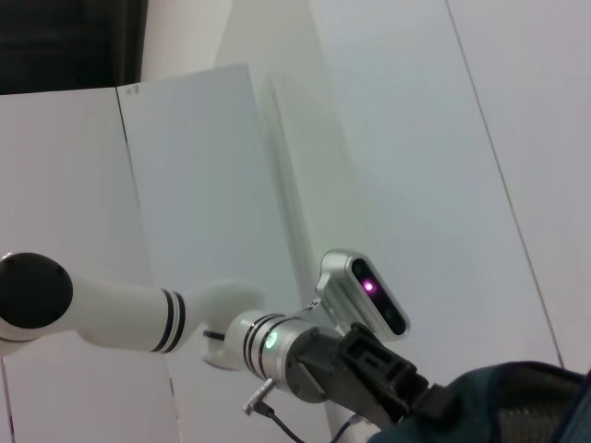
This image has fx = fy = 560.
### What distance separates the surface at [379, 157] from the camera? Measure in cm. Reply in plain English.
It's roughly 99.7cm from the lens.

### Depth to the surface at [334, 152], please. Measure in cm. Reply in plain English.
The depth is 117.0cm.

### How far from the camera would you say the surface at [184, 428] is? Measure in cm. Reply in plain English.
About 144.8cm from the camera.

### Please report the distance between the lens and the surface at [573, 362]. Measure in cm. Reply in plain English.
Estimated at 65.4cm.

